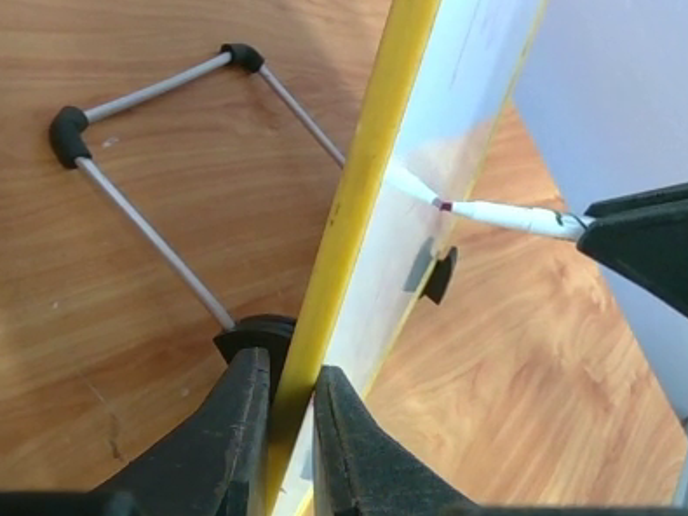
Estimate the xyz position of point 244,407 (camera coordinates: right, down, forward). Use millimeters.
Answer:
(-15, 22, 112)

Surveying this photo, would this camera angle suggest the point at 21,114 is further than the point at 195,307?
No

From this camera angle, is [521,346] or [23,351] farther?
[521,346]

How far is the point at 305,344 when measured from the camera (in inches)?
4.99

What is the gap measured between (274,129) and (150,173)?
101 millimetres

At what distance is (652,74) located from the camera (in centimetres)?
73.5

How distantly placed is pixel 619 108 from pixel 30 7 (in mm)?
610

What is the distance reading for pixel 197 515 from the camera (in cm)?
7.3

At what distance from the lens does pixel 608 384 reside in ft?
1.995

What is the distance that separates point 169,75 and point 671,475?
528 mm

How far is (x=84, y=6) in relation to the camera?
31.4 centimetres

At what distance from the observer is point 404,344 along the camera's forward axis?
398 mm

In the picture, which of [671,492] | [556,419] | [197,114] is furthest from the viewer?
[671,492]

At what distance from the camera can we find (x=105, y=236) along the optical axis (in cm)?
26.9

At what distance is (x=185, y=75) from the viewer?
347 mm

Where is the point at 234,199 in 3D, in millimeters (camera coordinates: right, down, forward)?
(-50, -26, 337)

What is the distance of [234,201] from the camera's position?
336mm

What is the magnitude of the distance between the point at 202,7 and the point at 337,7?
15.2 cm

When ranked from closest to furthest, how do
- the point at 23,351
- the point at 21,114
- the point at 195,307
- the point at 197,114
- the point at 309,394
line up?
1. the point at 309,394
2. the point at 23,351
3. the point at 21,114
4. the point at 195,307
5. the point at 197,114

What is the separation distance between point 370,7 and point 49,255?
0.380 m

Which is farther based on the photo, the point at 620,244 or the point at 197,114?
the point at 197,114

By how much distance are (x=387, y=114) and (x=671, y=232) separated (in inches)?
7.37

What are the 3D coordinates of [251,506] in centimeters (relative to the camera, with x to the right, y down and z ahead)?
(-1.0, 2.5, 7.6)
